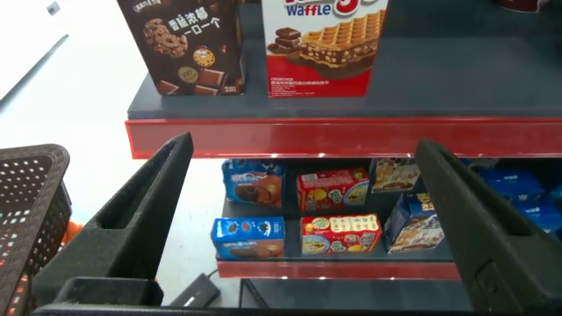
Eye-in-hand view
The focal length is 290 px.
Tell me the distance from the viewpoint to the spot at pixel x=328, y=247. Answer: 55.6 cm.
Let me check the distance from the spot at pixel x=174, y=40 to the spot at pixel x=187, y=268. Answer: 94.6 cm.
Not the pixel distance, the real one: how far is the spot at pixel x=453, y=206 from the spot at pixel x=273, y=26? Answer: 18.2 cm.
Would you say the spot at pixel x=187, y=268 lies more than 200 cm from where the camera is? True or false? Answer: False.
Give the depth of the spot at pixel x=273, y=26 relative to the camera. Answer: 22.0 cm.
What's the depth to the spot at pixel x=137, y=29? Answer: 23.1 cm.
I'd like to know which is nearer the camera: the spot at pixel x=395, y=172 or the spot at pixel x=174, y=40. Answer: The spot at pixel x=174, y=40.
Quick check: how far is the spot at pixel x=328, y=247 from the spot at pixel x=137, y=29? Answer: 47.1 cm.
